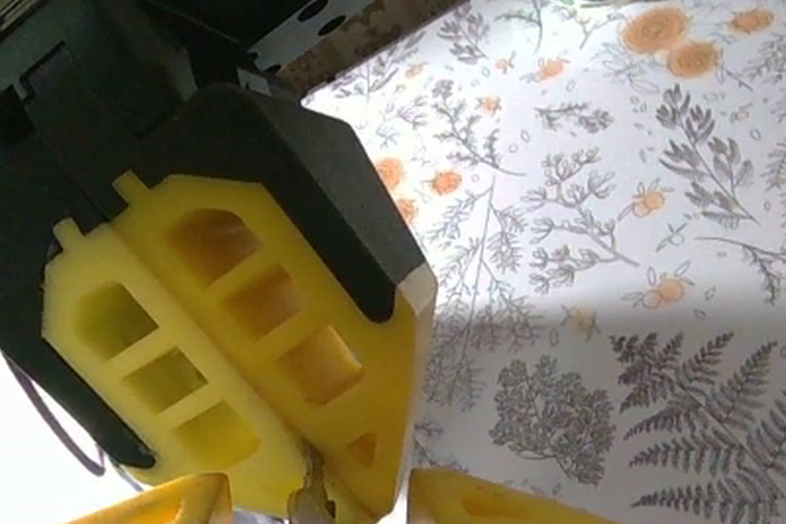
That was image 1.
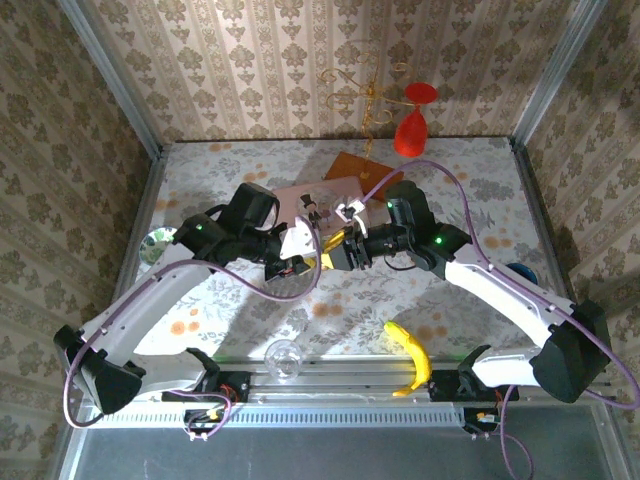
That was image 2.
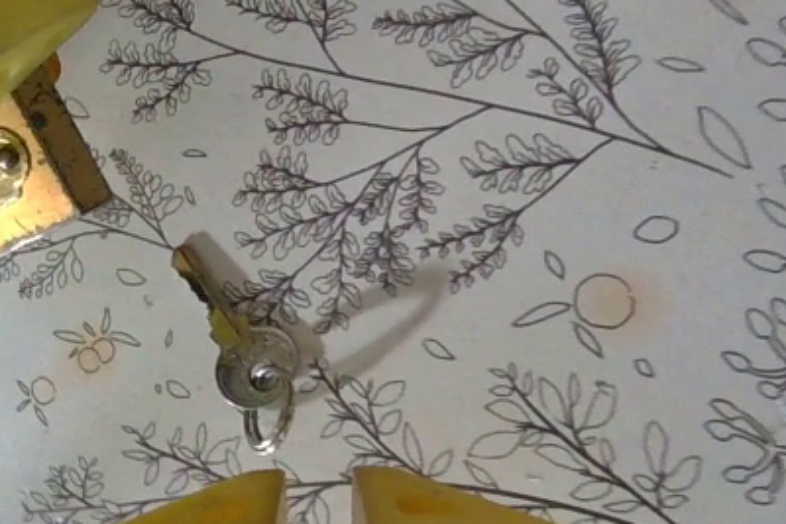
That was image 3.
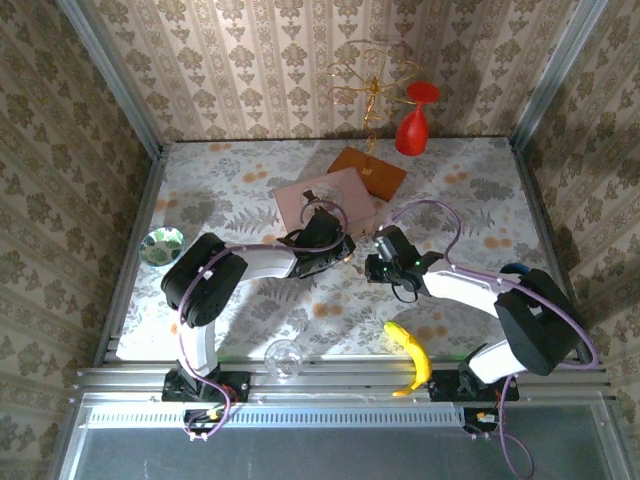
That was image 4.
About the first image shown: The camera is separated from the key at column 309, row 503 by four inches.
